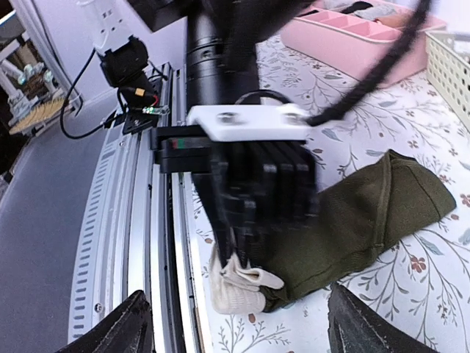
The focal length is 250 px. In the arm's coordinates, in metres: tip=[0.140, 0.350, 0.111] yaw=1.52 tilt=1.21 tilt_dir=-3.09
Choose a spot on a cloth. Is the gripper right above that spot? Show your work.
Cloth: at (392, 198)
Spot straight below the gripper: (275, 331)
Gap right in the picture ≈ 0.121 m
Gap up in the picture ≈ 0.089 m
Picture right, in the arm's axes = (cos(yaw), sin(yaw)) = (cos(1.52), sin(1.52)) = (0.051, 0.999)
Picture up, in the arm's axes = (-sin(yaw), cos(yaw)) = (-0.999, 0.051)
Move = gap right · picture right + gap up · picture up = 0.121 · (0.051, 0.999) + 0.089 · (-0.999, 0.051) = (-0.083, 0.125) m
Target = tip + move = (0.140, 0.350) + (-0.083, 0.125) = (0.057, 0.475) m
Length of the move = √((-0.083)² + 0.125²) = 0.150 m
Lined up (within 0.02 m)? 0.150 ≥ 0.02, so no
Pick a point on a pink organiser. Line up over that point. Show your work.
Pink organiser: at (349, 43)
Spot straight below the gripper: (275, 331)
Gap right in the picture ≈ 0.168 m
Gap up in the picture ≈ 0.322 m
Picture right, in the arm's axes = (cos(yaw), sin(yaw)) = (cos(1.52), sin(1.52)) = (0.051, 0.999)
Picture up, in the arm's axes = (-sin(yaw), cos(yaw)) = (-0.999, 0.051)
Move = gap right · picture right + gap up · picture up = 0.168 · (0.051, 0.999) + 0.322 · (-0.999, 0.051) = (-0.313, 0.184) m
Target = tip + move = (0.140, 0.350) + (-0.313, 0.184) = (-0.173, 0.534) m
Length of the move = √((-0.313)² + 0.184²) = 0.363 m
Already lined up (within 0.02 m)? 0.363 ≥ 0.02, so no
